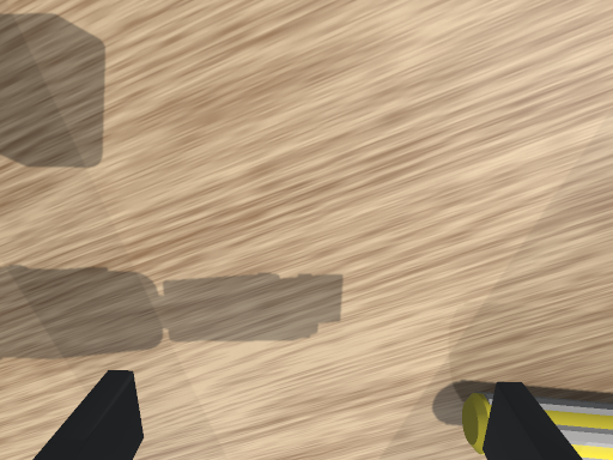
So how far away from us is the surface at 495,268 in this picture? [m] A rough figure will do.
From the viewpoint of this photo, the surface at 495,268 is 0.15 metres away.

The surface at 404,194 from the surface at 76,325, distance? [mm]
From the surface at 404,194 to the surface at 76,325 it is 150 millimetres.

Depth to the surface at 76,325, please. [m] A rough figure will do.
The camera is separated from the surface at 76,325 by 0.17 metres.

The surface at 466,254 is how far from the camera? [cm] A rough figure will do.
In camera coordinates, the surface at 466,254 has a depth of 15 centimetres.

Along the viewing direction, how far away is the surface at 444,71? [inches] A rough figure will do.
The depth of the surface at 444,71 is 5 inches.

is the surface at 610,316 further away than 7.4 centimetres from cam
yes

